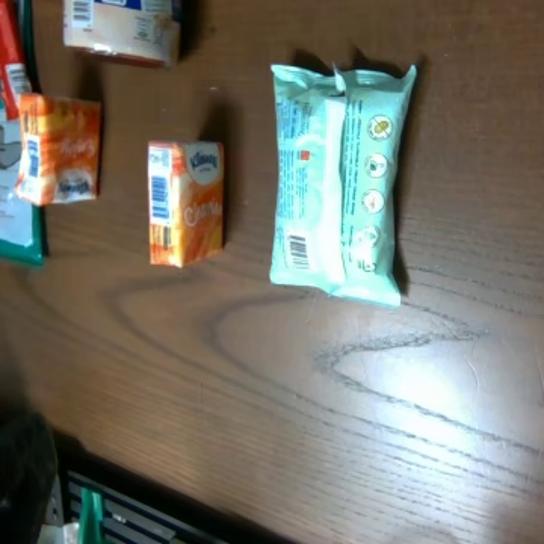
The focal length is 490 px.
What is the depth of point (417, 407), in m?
0.30
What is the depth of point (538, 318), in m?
0.26
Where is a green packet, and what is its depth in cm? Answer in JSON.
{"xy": [342, 111], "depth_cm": 25.5}
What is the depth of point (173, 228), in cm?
29.1
